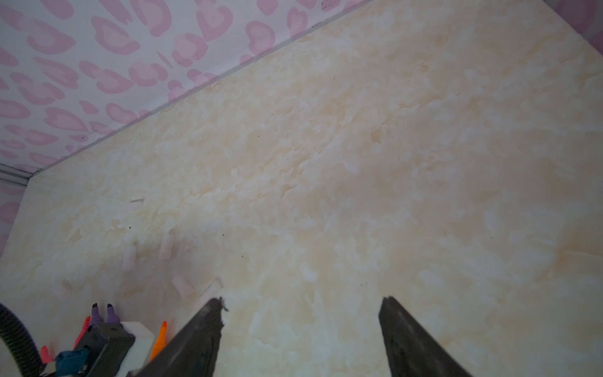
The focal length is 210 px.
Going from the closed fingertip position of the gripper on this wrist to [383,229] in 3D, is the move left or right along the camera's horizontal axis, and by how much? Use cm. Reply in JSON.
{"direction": "right", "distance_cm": 9.8}

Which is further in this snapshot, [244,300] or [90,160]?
[90,160]

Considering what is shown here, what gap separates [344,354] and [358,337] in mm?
22

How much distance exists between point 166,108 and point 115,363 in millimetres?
447

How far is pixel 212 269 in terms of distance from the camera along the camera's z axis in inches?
11.84

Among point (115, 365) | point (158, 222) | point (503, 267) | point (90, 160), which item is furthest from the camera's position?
point (90, 160)

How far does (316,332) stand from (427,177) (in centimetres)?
20.8

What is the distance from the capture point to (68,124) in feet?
1.666

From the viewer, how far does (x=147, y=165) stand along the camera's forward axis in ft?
1.402

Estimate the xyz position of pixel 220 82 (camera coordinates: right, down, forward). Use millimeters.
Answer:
(-163, -206, 435)

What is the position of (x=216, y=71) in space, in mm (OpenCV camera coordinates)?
(-178, -237, 453)

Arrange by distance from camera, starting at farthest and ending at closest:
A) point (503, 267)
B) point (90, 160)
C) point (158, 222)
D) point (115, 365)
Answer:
point (90, 160)
point (158, 222)
point (503, 267)
point (115, 365)

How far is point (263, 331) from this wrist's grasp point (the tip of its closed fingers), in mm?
194

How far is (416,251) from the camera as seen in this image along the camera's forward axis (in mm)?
226

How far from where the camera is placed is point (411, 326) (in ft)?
0.239

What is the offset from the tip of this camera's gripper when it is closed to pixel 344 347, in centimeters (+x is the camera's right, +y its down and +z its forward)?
(4.7, 10.4, 12.6)

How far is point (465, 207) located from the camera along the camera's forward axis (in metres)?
0.224

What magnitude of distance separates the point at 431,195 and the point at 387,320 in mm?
195

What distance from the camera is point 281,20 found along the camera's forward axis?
0.403 metres

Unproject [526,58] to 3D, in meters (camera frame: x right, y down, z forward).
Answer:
(0.271, -0.147, 0.252)

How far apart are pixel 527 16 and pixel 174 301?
23.28 inches

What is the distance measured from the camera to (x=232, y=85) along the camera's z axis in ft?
1.372

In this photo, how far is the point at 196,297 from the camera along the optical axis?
11.61 inches

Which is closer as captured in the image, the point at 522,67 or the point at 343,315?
the point at 343,315

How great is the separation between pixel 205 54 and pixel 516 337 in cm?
58.8

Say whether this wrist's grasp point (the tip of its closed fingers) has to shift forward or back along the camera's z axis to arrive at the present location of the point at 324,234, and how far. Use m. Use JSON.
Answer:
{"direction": "forward", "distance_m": 0.170}

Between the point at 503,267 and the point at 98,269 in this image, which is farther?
the point at 98,269
